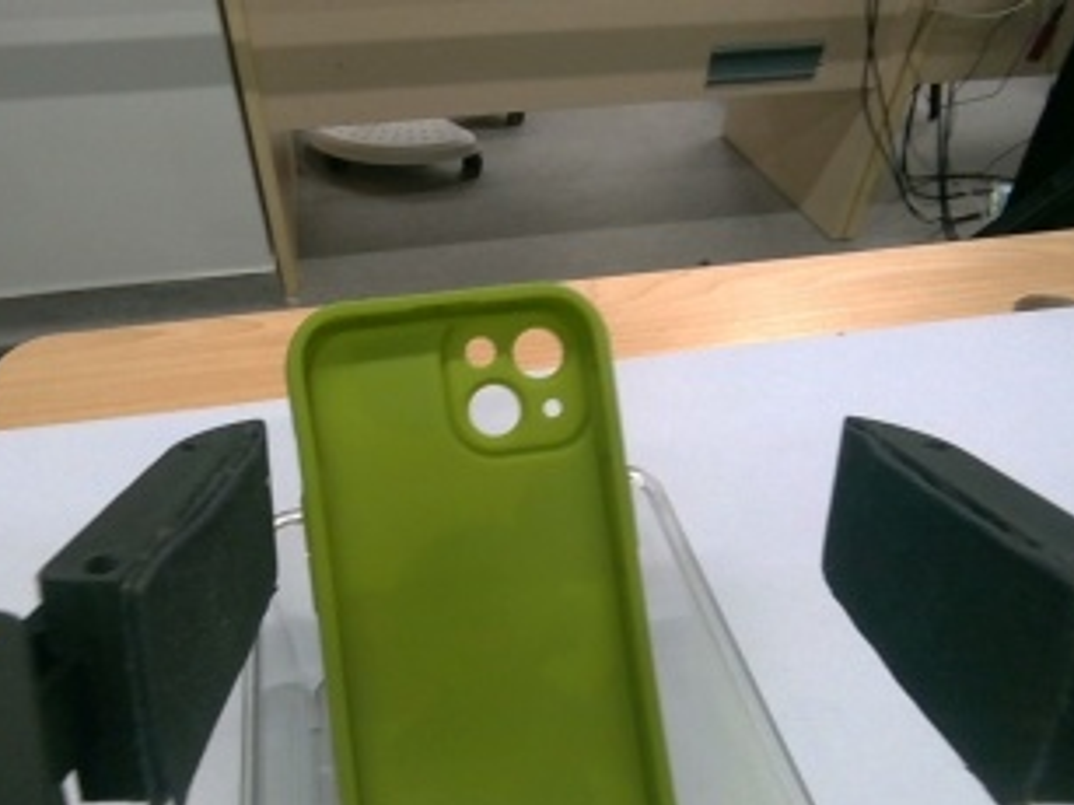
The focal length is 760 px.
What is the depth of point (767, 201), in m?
1.735
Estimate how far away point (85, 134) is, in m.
1.201
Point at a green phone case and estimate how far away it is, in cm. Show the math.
Location: (481, 579)
Endpoints: (317, 595), (640, 554)
Apparent size = √((640 − 317)² + (595 − 554)²) = 326 px
Real size ≈ 7.5 cm
Distance = focal length × real size ÷ apparent size = 760 × 7.5 ÷ 326 = 17.5 cm
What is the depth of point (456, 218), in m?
1.694
